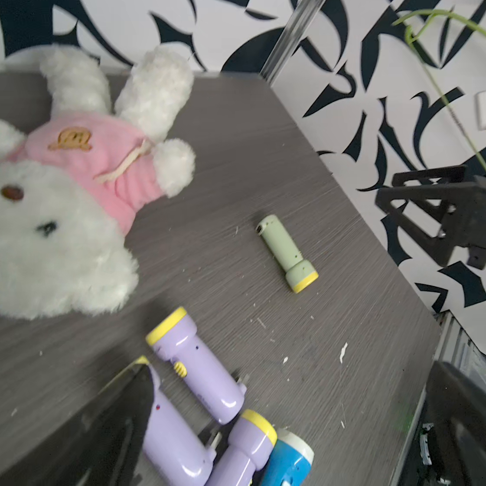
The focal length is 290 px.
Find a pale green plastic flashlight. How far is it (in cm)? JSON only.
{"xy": [301, 273], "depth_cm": 44.8}
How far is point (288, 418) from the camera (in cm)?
36.7
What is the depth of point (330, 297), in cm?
51.4
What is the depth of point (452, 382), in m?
0.079
